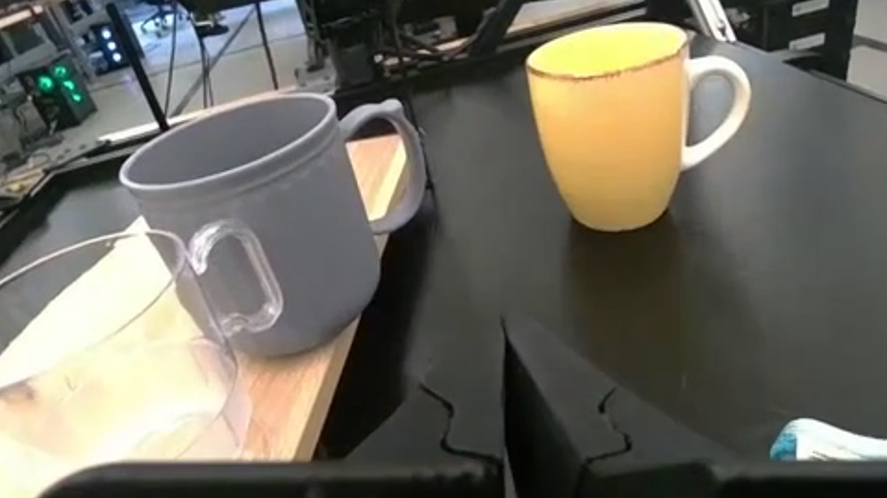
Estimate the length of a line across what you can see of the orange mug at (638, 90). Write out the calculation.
Physical size ~ 11.1 cm
Endpoints: (621, 24), (669, 205)
Size in the image = sqrt((669 - 621)**2 + (205 - 24)**2) = 187 px
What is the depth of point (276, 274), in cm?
22.5
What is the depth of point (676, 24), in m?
0.702
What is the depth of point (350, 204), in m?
0.246
